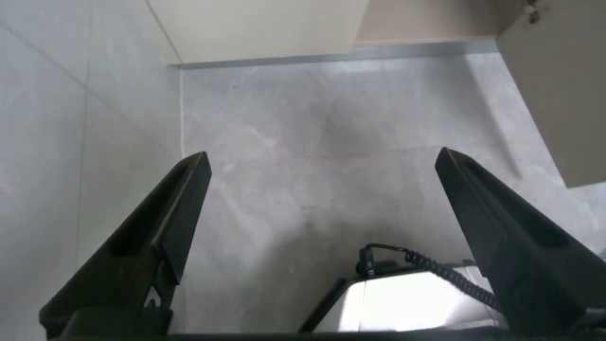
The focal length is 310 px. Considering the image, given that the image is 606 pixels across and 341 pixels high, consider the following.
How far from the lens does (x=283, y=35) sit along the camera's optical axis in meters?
0.656

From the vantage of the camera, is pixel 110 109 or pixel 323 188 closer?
pixel 110 109

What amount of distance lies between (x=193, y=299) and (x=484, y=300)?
1.914 feet

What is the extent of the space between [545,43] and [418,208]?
448 millimetres

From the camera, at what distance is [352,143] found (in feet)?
2.646

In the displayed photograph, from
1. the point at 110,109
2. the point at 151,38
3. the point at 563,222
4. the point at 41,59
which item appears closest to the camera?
the point at 41,59

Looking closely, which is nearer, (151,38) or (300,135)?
(151,38)

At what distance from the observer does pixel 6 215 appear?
270mm

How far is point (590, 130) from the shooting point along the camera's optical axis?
61.1 cm

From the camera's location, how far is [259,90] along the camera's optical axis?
0.818m

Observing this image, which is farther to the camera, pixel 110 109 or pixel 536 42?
pixel 536 42

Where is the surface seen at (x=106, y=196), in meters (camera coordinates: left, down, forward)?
(0.267, 0.031, 0.417)

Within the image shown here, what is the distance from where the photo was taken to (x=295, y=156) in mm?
788

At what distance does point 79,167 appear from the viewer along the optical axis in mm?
367

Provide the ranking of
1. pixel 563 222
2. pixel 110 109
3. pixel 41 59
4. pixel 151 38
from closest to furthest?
pixel 41 59, pixel 110 109, pixel 151 38, pixel 563 222

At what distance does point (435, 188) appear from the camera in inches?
31.13

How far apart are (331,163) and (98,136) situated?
1.693 ft

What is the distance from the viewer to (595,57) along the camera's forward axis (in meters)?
0.571

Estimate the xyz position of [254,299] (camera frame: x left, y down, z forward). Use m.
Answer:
(0.111, 0.290, 0.709)

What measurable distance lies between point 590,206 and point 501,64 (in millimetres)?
451

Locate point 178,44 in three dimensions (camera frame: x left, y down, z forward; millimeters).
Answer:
(262, -275, 648)

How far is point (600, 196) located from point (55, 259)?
1171 millimetres

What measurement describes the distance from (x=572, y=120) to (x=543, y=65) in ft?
0.434
